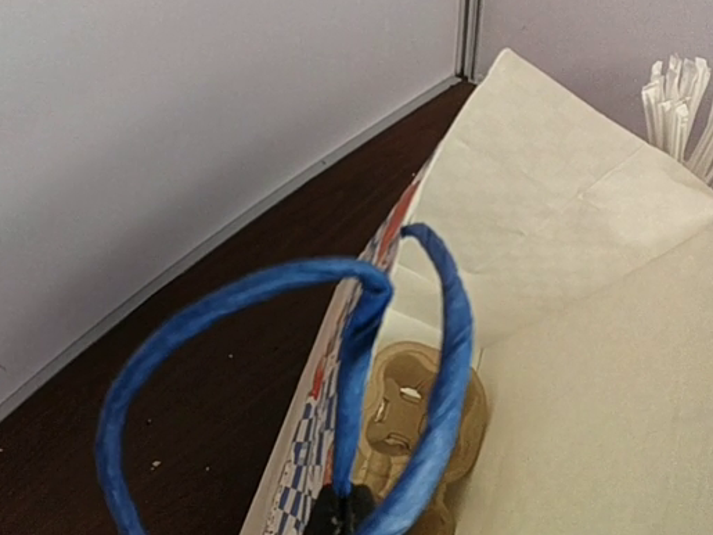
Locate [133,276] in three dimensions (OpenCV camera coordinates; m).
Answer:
(-0.270, 0.011, 0.521)

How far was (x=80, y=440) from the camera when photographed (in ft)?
1.35

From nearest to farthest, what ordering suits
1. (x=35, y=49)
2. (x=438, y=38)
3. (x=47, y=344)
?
(x=35, y=49) → (x=47, y=344) → (x=438, y=38)

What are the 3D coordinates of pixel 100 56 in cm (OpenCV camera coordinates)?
(-23.5, -19.5, 35.4)

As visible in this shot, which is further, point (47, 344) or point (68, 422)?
point (47, 344)

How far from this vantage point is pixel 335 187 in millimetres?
619

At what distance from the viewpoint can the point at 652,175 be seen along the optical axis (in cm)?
21.2

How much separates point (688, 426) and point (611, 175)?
0.455ft

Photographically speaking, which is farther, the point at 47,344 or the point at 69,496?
the point at 47,344

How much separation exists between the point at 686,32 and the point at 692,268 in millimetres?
495

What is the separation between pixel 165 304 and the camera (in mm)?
517

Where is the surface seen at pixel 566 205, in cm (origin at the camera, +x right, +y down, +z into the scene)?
(12.0, -3.5, 24.6)

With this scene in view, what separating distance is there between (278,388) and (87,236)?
10.32 inches

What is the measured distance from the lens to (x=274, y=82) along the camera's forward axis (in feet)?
1.73

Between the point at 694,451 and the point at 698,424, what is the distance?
0.045 feet

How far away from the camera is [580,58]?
644mm

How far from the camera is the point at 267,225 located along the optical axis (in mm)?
584

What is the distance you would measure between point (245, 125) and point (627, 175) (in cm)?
43.8

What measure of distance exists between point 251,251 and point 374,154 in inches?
9.13

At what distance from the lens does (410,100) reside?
2.447ft

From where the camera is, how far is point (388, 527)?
0.07 metres

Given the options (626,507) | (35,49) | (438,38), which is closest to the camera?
(626,507)

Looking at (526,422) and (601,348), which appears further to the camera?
(526,422)
